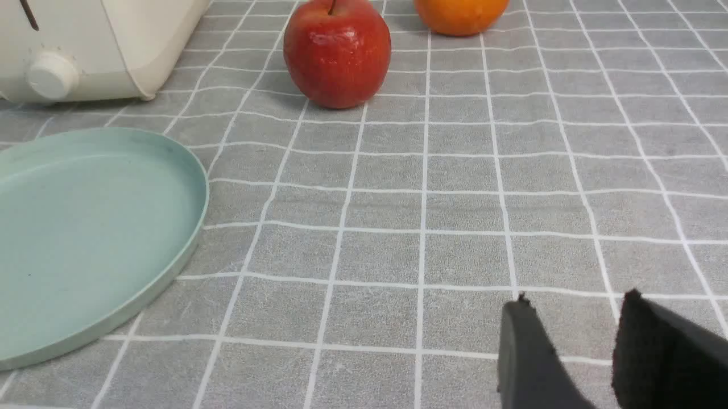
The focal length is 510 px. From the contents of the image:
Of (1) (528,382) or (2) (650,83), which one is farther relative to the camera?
(2) (650,83)

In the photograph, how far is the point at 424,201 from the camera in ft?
1.052

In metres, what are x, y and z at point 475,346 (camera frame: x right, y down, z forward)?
(0.047, 0.063, 0.245)

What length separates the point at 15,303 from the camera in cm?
27.2

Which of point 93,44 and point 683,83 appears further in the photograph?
point 683,83

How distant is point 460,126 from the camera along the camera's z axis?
0.380 meters

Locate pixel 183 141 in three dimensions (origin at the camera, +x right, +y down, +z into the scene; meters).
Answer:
(-0.140, -0.053, 0.379)

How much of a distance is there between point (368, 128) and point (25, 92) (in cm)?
26.1

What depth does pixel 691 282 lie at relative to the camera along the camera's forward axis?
10.48 inches

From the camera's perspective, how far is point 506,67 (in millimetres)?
441

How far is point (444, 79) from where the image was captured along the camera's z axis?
0.432 m

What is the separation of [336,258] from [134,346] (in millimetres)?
110

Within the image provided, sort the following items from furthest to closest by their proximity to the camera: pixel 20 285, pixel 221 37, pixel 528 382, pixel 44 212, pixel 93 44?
pixel 221 37 > pixel 93 44 > pixel 44 212 > pixel 20 285 > pixel 528 382

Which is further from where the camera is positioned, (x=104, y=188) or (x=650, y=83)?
(x=650, y=83)

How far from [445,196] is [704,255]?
14.5 cm

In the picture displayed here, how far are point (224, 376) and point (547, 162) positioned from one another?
239 millimetres

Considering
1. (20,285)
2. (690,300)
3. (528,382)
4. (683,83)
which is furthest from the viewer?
(683,83)

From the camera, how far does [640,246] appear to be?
0.285 metres

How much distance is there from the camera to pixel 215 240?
303 mm

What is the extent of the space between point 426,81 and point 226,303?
0.256 metres

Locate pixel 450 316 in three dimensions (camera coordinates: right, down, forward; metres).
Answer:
(0.038, 0.051, 0.258)

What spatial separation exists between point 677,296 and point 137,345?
26.9cm

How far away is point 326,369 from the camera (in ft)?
0.785
